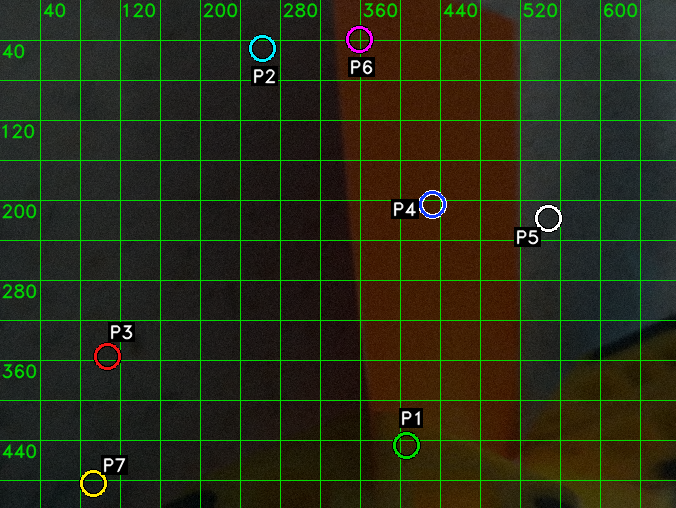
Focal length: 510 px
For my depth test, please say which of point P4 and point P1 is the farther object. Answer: Point P4 is farther.
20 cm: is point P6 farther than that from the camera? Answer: nope
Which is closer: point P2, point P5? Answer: Closer: point P2
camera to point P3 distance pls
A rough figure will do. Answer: Estimated at 8 cm.
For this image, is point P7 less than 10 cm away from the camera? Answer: yep
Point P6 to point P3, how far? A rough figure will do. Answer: Around 7 cm, point to point.
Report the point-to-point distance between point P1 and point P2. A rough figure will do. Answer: It's about 7 cm.
